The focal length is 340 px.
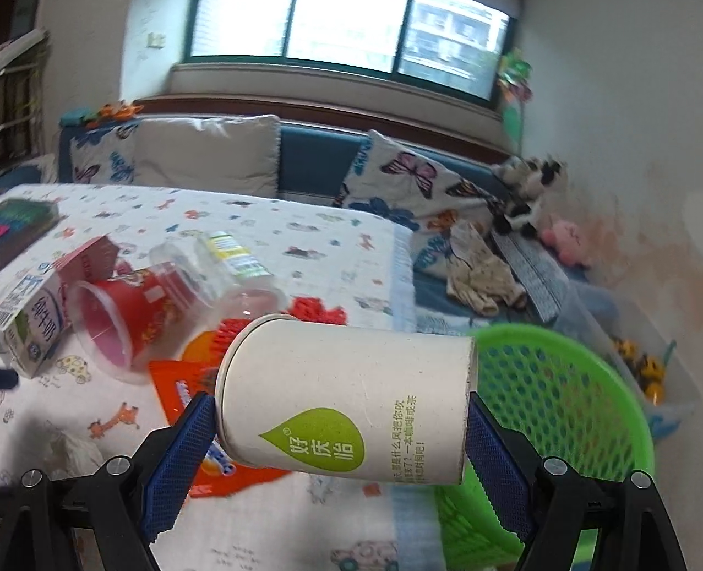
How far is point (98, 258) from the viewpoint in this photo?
233 mm

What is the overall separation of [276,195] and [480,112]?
137.9 cm

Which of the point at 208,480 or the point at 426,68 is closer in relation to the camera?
the point at 208,480

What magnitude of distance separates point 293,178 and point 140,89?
111.9cm

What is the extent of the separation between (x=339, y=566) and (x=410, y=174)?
3.968 ft

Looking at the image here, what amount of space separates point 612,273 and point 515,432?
3.735 ft

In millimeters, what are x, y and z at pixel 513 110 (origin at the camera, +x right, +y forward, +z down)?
(804, 1382, -869)

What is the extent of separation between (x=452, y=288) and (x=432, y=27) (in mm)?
1717

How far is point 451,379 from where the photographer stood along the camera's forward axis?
0.326 ft

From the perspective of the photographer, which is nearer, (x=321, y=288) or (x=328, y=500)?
(x=328, y=500)

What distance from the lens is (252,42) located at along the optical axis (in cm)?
168.0

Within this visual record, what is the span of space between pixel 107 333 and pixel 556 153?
1.613m

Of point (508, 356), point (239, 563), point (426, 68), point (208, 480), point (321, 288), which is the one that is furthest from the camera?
point (426, 68)

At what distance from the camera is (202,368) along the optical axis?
0.232 meters

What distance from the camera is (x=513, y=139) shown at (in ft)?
4.785

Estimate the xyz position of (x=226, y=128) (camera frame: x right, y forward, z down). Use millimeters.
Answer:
(-462, 1121, -598)

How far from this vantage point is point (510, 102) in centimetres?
134.2

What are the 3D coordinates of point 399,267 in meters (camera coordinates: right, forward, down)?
(0.071, 0.501, -0.027)

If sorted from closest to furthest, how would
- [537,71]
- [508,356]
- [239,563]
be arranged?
[239,563], [508,356], [537,71]

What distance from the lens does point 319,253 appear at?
0.492 metres

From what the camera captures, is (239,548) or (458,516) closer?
(239,548)

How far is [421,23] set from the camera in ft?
5.254

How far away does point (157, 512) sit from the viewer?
56 millimetres
